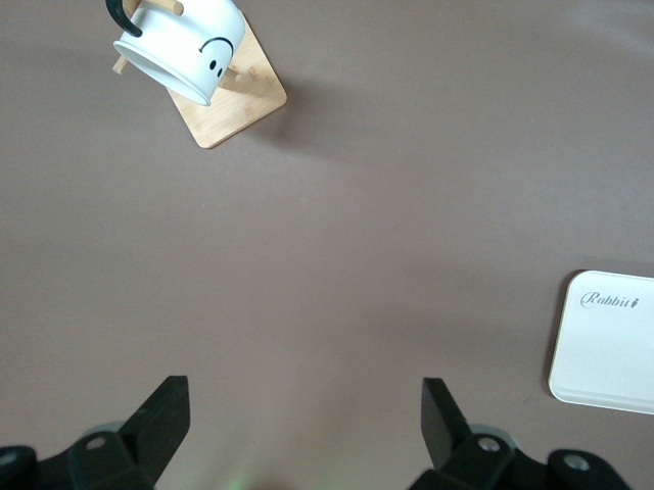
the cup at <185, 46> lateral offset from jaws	left: 11.4 centimeters
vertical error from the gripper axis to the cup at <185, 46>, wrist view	up: 22.0 centimeters
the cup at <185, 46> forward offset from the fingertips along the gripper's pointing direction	19.2 centimeters
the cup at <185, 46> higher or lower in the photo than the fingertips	higher
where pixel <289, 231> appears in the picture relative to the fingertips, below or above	above
